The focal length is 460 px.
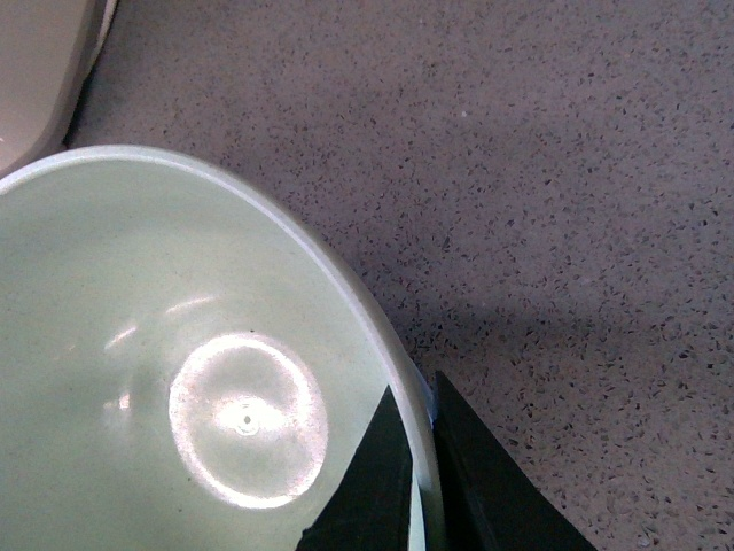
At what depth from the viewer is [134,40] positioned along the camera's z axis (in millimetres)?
295

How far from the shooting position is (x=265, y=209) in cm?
7.6

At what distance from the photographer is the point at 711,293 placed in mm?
167

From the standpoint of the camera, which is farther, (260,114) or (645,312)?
(260,114)

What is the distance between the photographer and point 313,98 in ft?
0.798

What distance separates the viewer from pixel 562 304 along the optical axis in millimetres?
181

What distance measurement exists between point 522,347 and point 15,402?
0.566ft

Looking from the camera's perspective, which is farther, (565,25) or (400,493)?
(565,25)

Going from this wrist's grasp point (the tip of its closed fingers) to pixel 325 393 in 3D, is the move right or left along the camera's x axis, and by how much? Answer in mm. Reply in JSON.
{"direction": "left", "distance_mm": 21}

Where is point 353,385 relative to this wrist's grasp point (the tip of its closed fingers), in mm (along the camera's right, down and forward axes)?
(-12, 7, 31)

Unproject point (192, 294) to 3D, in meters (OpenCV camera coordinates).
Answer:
(-0.055, 0.004, 0.143)

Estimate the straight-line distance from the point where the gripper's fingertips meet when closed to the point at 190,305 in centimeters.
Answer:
8.0

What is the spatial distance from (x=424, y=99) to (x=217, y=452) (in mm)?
181

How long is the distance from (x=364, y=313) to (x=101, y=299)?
0.100 meters

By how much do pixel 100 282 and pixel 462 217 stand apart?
142mm

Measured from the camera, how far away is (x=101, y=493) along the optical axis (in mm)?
145

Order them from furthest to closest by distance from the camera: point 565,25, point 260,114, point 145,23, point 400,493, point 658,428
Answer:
point 145,23 > point 260,114 > point 565,25 > point 658,428 > point 400,493

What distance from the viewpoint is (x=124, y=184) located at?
95 millimetres

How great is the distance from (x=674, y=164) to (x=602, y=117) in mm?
35

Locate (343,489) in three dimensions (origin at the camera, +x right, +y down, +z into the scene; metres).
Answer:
(-0.003, 0.030, 0.066)

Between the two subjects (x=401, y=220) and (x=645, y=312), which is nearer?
(x=645, y=312)

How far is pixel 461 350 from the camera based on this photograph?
0.610ft

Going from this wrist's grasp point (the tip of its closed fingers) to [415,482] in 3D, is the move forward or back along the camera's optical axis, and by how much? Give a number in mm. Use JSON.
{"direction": "back", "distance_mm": 23}

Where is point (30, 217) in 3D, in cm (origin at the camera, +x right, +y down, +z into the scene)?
(-7.8, -1.5, 10.4)

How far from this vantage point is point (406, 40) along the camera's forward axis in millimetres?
237

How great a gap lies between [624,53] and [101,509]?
0.271 m

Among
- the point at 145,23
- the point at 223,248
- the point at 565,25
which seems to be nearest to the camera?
the point at 223,248
